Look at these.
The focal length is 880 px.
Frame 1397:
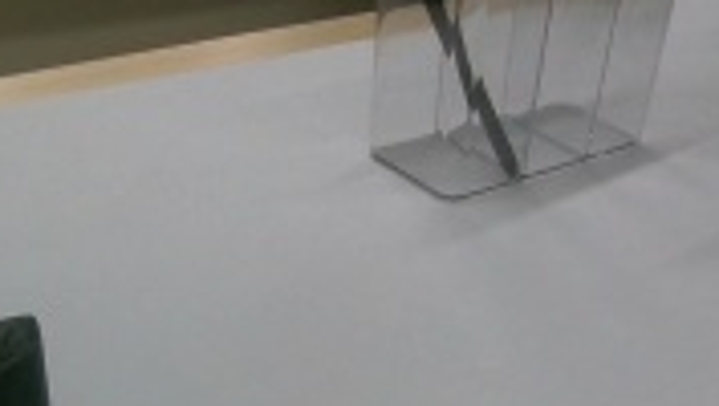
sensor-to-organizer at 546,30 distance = 14.0 in.
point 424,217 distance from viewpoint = 14.1 in.
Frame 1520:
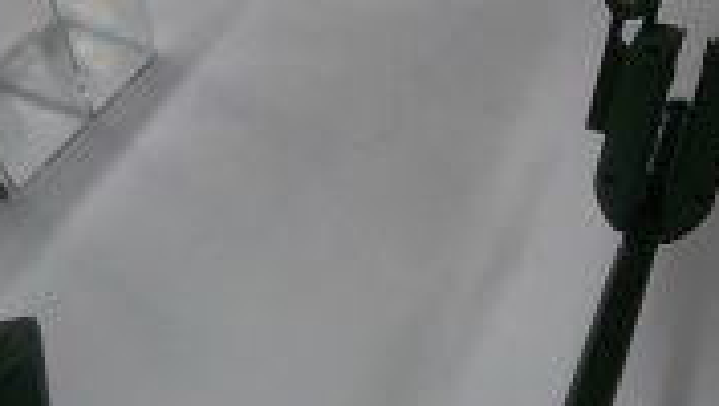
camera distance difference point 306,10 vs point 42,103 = 2.7 in.
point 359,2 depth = 14.4 in.
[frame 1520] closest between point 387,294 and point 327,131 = Point 387,294.
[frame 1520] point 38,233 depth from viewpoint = 11.2 in.
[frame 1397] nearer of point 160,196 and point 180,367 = Point 180,367.
